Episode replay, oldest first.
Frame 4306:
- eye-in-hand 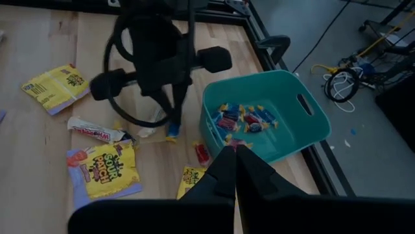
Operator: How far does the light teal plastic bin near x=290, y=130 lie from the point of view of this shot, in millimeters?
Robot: 414 mm
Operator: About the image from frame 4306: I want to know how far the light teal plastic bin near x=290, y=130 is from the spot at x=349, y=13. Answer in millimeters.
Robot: 3429 mm
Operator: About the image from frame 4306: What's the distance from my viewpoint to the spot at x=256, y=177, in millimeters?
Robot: 71 mm
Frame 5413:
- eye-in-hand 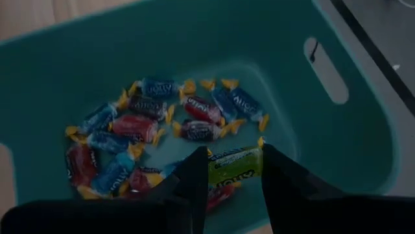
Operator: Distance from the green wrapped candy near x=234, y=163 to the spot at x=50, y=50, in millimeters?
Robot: 129 mm
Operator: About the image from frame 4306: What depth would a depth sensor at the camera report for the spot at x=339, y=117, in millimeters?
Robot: 1757 mm
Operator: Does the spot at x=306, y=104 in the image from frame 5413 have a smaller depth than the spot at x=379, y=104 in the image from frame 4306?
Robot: yep
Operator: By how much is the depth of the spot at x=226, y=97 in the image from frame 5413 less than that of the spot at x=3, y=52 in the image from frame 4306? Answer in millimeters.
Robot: 161 mm
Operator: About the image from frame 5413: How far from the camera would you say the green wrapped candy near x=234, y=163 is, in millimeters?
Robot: 96 mm
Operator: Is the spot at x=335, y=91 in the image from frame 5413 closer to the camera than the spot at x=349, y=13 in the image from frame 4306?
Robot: yep
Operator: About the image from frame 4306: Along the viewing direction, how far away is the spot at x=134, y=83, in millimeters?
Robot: 296 mm
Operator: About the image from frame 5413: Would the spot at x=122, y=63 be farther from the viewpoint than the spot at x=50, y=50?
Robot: yep
